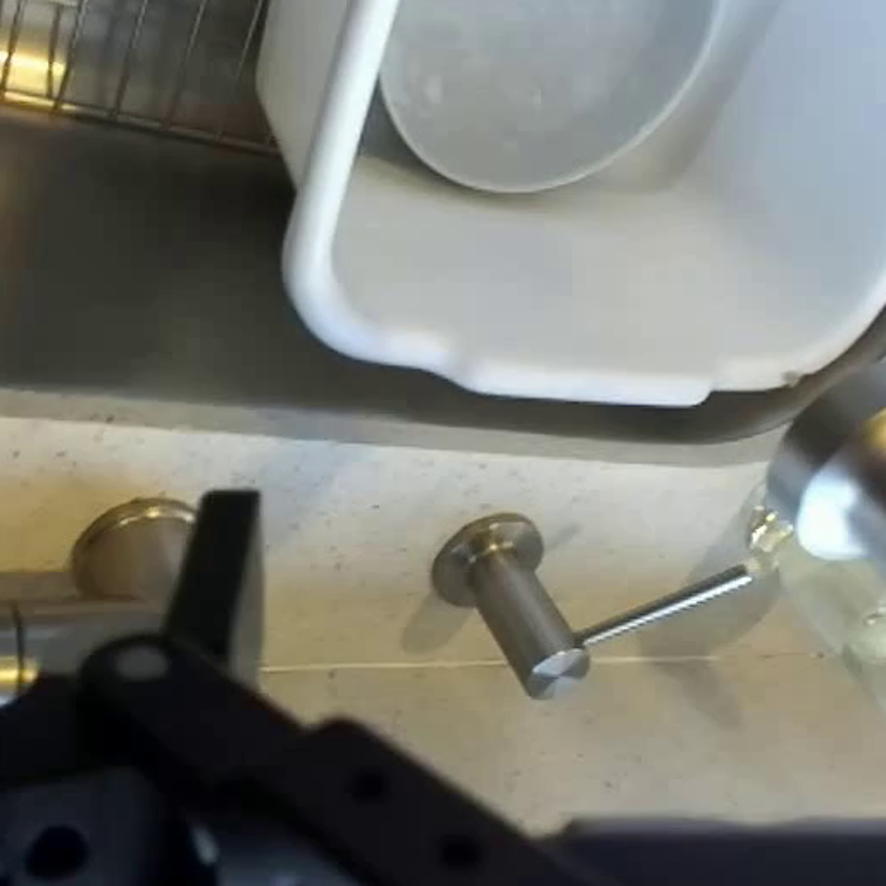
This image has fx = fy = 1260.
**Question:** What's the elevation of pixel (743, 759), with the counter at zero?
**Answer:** Pixel (743, 759) is 2.6 inches above the counter.

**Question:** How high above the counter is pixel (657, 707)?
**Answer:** Relative to the counter, the height of pixel (657, 707) is 1.3 inches.

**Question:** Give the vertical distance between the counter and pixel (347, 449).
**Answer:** Measured up from the counter, pixel (347, 449) is at 0.0 inches.

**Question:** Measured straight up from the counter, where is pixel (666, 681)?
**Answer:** Relative to the counter, the height of pixel (666, 681) is 0.6 inches.

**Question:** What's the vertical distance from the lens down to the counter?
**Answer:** The lens's height over the counter is 13.7 inches.

